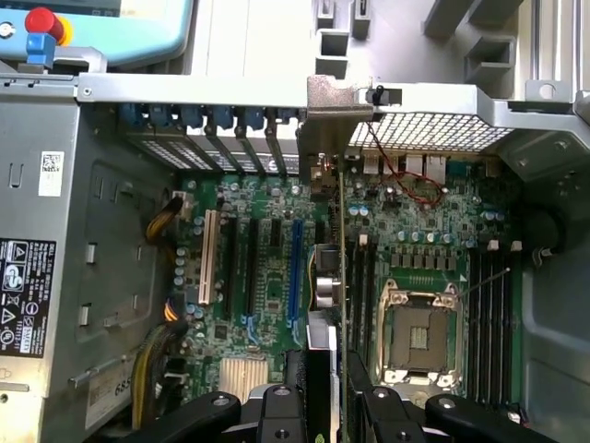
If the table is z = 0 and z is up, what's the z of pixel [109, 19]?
3.8 cm
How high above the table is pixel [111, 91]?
16.0 cm
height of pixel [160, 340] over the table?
7.5 cm
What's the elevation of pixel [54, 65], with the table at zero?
14.2 cm
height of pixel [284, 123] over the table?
11.7 cm
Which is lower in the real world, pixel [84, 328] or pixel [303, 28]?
pixel [303, 28]
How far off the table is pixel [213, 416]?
25.4 cm
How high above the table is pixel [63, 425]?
12.2 cm
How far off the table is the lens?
34.4 cm
